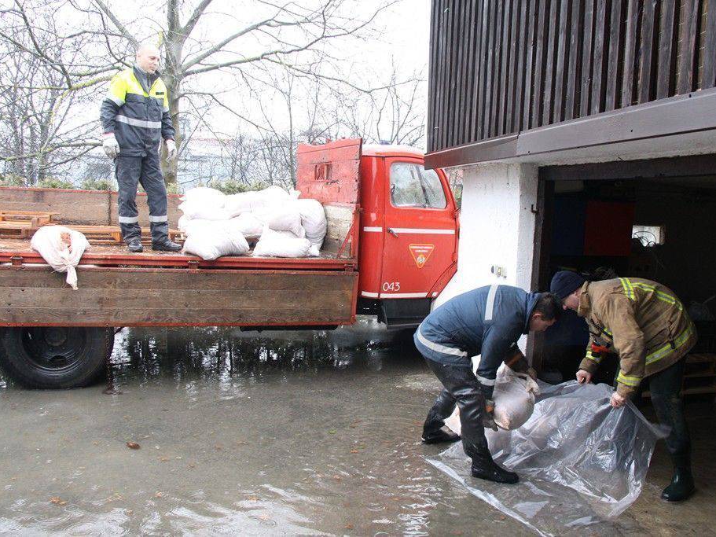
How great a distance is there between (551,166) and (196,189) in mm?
3887

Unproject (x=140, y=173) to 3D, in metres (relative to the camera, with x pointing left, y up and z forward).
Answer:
(2.11, 0.92, 6.08)

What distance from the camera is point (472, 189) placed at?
5.96 meters

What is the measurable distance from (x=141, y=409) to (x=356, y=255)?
2.39 metres

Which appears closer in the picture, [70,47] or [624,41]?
[624,41]

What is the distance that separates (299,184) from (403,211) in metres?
2.06

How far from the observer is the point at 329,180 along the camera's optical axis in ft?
23.0

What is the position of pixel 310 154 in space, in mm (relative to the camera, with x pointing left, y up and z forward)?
(584, 1415, 7734)

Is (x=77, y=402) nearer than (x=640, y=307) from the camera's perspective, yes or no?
No

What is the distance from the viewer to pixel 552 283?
399 cm

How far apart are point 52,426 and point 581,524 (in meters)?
3.92

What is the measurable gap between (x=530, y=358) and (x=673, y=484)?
59.7 inches

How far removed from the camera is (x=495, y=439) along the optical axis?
4412 millimetres

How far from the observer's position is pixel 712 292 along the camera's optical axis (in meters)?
6.90

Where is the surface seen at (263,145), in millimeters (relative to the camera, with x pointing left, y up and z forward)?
(2561, 3336, 16983)

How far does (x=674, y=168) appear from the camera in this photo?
11.9 feet

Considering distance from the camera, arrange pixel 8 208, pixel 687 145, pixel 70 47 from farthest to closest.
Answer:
pixel 70 47 > pixel 8 208 > pixel 687 145

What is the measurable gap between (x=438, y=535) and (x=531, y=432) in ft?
3.92

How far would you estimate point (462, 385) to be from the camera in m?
4.10

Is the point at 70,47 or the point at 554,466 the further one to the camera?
the point at 70,47

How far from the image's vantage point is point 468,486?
13.3 feet

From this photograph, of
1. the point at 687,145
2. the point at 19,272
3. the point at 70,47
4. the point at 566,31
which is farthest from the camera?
the point at 70,47

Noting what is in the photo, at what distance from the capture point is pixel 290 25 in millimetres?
14431
